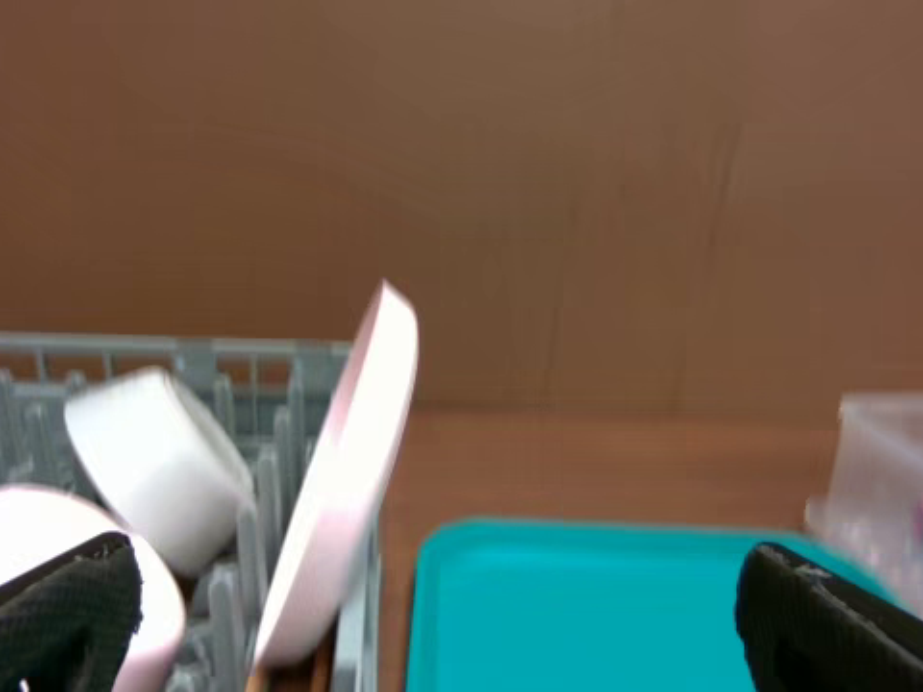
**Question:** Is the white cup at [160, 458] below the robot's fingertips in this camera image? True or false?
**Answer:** False

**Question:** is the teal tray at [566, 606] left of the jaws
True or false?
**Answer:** False

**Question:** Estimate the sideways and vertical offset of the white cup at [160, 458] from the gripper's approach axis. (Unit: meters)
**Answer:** Left by 0.138 meters, down by 0.110 meters

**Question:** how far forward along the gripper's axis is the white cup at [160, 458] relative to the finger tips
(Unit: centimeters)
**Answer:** ~17.8 centimeters

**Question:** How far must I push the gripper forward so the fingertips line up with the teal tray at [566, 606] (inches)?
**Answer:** ~8.2 inches

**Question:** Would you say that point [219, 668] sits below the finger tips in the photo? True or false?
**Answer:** True

